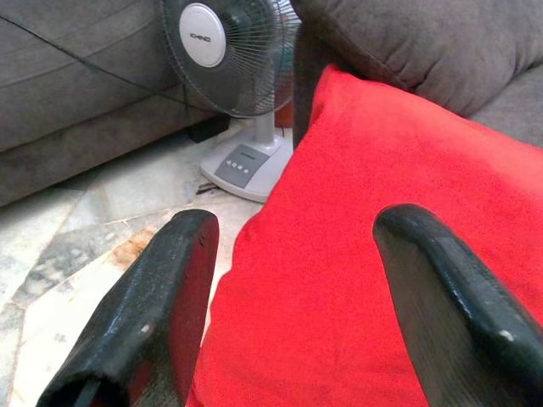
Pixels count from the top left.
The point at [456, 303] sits 2.5 in from the camera.
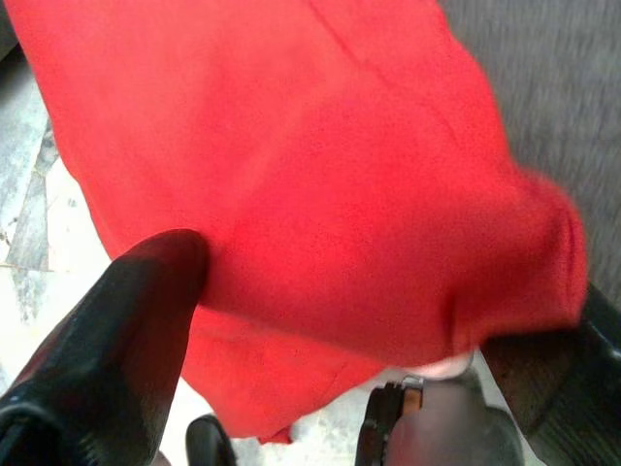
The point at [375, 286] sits 3.3 in from the camera.
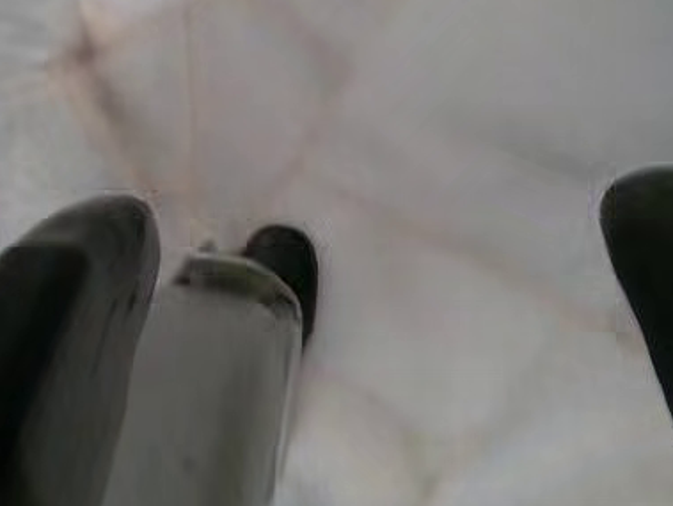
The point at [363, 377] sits 25.8 in from the camera.
